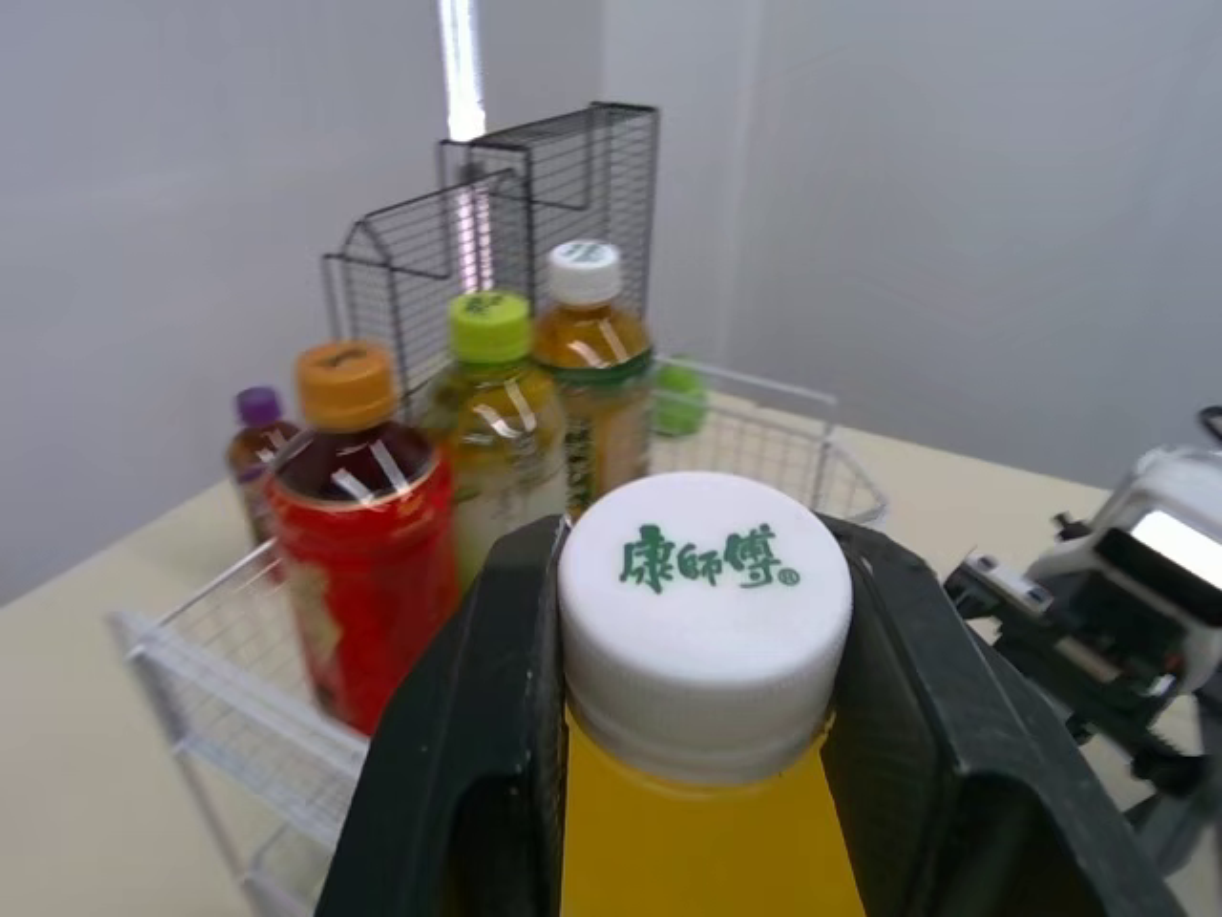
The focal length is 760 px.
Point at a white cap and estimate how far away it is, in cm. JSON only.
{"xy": [703, 591], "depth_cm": 7.6}
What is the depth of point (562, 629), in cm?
7.9
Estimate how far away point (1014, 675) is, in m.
0.064
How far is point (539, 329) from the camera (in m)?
0.339
